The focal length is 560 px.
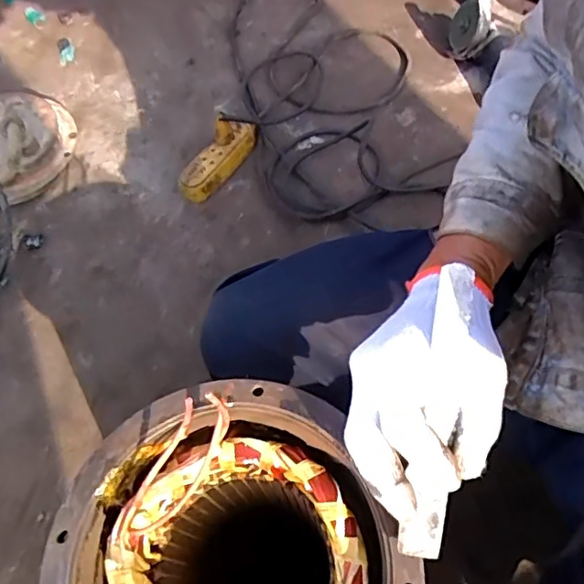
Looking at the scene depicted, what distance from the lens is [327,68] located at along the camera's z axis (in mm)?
1073

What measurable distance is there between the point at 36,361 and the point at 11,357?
1.46 inches

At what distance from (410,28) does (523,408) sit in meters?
0.954

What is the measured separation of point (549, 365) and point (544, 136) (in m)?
0.174

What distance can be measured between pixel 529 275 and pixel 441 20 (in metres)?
0.878

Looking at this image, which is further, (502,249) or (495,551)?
(495,551)

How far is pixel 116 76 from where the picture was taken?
1.108 metres

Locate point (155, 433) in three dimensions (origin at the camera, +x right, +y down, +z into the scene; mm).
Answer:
(-103, 106, 420)

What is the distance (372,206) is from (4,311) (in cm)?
58.5

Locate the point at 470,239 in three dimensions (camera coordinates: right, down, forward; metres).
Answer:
(0.128, -0.038, 0.404)

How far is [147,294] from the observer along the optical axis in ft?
2.760

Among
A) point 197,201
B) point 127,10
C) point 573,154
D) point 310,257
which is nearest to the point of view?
point 573,154

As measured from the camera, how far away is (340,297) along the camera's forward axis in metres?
0.521

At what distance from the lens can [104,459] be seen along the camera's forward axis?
413mm

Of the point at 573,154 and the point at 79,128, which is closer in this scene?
the point at 573,154

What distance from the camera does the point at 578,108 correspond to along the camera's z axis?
300 mm

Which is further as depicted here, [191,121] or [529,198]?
[191,121]

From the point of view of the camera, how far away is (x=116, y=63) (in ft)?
3.691

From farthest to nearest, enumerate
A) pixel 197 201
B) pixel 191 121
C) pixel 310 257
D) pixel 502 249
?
pixel 191 121
pixel 197 201
pixel 310 257
pixel 502 249

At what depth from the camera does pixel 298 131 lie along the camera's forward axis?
3.272 feet

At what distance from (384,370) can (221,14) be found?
3.644ft

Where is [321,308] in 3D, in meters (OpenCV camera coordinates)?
(0.028, 0.016, 0.526)

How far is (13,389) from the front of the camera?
780 mm
